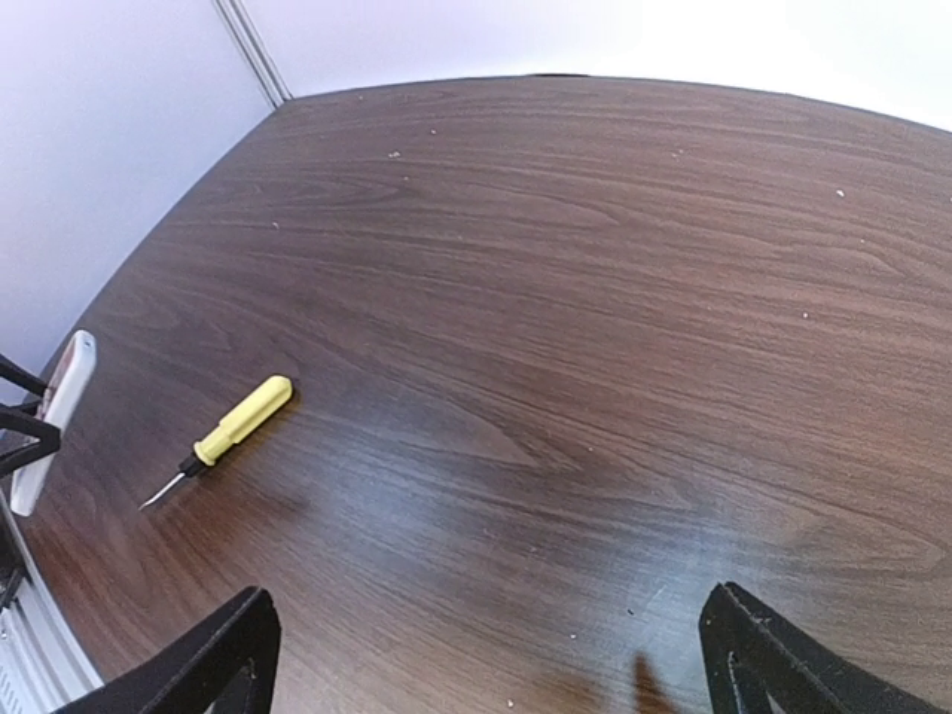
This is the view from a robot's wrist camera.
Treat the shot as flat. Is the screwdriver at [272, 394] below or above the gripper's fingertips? above
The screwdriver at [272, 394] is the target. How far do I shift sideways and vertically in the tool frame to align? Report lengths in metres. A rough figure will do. left 0.14 m / down 0.06 m
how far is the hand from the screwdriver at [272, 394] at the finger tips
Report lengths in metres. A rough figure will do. around 0.27 m
